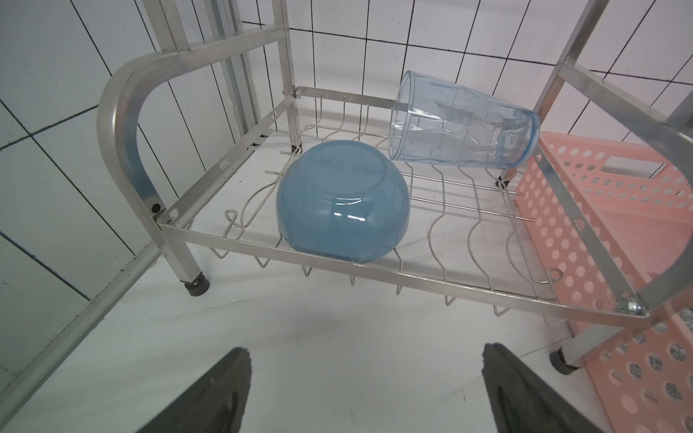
depth from camera for point 159,264
Use inches.
Answer: 9
What's the range from the camera to point 636,229? Use inches.
Answer: 12
how far past point 121,326 is point 432,58, depth-wise
Use inches.
Answer: 6
Is point 478,229 nearer to the point the photo was taken from than point 342,330? Write 1 for yes and 0 for no.
Answer: 0
